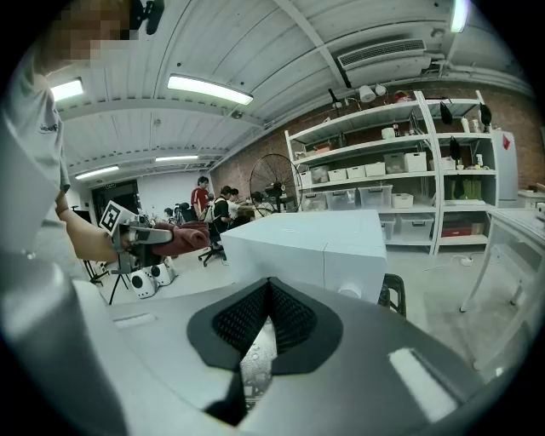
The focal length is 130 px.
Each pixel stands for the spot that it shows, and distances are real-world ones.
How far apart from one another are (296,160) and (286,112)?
1.308 m

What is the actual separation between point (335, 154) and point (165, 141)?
385.8cm

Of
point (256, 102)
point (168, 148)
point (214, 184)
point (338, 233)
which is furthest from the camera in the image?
point (214, 184)

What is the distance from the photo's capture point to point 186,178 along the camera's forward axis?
4.572m

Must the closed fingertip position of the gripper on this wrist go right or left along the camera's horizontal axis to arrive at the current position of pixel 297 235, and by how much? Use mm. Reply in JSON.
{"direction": "right", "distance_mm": 69}

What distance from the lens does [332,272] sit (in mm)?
190

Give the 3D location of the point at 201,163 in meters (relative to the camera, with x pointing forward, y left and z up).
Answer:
(4.701, 2.837, 2.074)

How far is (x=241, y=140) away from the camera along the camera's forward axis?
3.581 meters

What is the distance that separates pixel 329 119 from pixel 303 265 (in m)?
2.107

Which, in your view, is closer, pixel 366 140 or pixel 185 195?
pixel 366 140

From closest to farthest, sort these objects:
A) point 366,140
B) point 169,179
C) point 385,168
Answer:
1. point 385,168
2. point 366,140
3. point 169,179

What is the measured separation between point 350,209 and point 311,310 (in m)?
1.880

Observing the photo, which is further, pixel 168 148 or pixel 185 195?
pixel 185 195

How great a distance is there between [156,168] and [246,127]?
11.697ft

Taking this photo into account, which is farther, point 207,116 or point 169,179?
point 169,179

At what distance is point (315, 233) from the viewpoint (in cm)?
27.7

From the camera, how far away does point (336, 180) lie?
5.431 feet

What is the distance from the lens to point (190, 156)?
318.0 centimetres

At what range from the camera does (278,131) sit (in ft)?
8.912

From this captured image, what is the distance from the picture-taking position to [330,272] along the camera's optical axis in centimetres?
19.2

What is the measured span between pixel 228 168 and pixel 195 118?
2.255 meters

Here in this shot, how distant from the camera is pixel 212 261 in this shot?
86.33 inches

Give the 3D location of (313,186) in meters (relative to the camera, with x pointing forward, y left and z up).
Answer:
(1.919, -0.672, 0.443)

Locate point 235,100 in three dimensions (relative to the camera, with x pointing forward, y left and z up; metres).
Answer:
(1.506, 0.523, 1.691)

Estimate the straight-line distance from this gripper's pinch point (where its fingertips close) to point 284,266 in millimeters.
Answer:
168

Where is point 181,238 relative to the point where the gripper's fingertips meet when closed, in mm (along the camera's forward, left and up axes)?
(116, 168, 6)

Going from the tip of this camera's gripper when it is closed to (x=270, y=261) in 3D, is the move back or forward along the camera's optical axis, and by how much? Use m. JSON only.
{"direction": "forward", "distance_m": 0.183}
